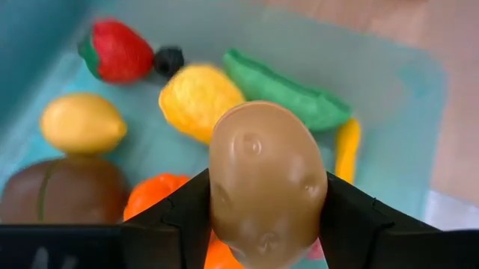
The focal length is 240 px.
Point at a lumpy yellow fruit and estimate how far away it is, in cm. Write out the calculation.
Pixel: (198, 97)
Edge pixels: (176, 128), (222, 72)
Span in the image = √((222 - 176)² + (128 - 72)²) = 72 px
Real span ≈ 4.4 cm
Depth = focal length × real span / span in the image = 240 × 4.4 / 72 = 14.7 cm
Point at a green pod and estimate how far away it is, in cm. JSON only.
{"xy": [288, 93], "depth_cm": 16.2}
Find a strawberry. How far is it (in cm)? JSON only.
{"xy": [116, 51], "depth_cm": 16.1}
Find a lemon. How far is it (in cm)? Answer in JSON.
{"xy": [81, 123], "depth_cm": 14.0}
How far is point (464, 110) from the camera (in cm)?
19.5
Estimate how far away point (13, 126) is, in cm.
17.5
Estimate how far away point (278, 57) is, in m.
0.209
